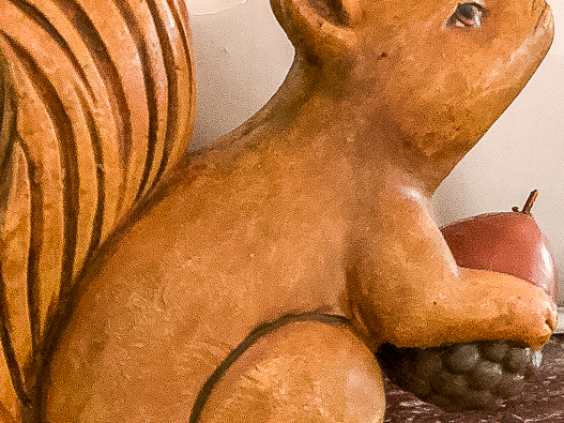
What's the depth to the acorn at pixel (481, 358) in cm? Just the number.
42.0

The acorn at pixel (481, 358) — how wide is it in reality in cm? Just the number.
3.9

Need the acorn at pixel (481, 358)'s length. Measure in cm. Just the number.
5.9

